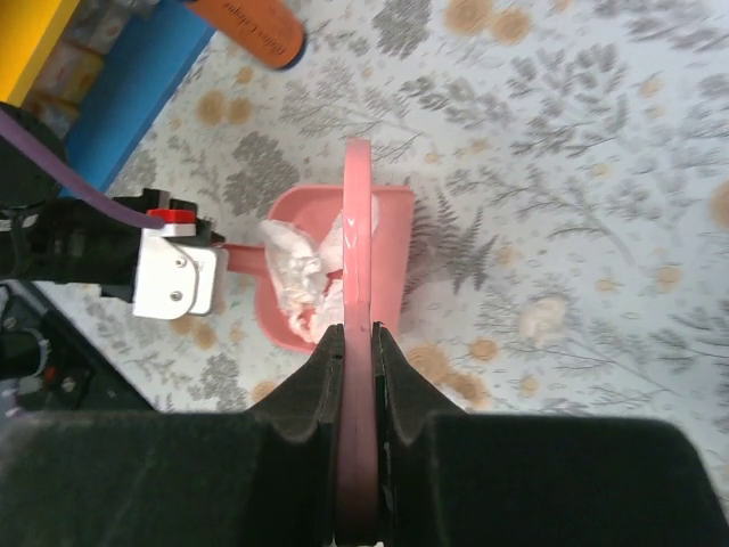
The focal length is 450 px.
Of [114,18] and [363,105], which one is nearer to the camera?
[363,105]

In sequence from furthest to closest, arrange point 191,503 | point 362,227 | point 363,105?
1. point 363,105
2. point 362,227
3. point 191,503

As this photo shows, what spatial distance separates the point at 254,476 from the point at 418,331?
1.221 feet

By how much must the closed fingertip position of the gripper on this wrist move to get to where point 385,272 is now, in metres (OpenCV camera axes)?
(0.017, -0.023, 0.201)

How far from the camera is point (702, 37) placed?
1.043 feet

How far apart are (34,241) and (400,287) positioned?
0.24m

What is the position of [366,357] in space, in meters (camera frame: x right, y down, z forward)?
(0.000, 0.020, 0.113)

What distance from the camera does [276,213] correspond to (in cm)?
38.4

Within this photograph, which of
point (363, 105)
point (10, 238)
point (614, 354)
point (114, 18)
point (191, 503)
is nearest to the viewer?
point (191, 503)

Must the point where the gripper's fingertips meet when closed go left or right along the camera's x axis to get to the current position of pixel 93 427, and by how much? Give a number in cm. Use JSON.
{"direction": "left", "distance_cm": 1.9}

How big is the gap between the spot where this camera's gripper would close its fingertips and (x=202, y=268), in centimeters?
14.8

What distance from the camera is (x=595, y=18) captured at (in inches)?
13.60

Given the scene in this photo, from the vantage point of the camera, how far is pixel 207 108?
0.50 metres

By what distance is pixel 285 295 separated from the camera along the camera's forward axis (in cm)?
37.7

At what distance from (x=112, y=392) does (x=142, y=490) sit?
624 millimetres

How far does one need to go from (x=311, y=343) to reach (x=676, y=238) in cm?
29.0

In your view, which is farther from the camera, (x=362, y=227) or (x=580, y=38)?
(x=580, y=38)

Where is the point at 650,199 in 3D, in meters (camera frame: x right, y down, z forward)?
(0.213, -0.058, 0.330)

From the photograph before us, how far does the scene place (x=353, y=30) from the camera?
428mm

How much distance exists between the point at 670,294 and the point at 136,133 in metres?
0.57

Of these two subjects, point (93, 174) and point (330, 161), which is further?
point (93, 174)

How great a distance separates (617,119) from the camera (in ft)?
1.11

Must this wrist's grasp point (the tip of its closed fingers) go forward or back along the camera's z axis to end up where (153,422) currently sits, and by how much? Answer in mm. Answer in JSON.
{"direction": "back", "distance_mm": 115}

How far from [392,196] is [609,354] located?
20.6 cm

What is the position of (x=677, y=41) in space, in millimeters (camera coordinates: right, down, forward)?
(228, -173, 324)

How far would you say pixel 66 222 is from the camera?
0.28m

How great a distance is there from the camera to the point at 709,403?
0.31 metres
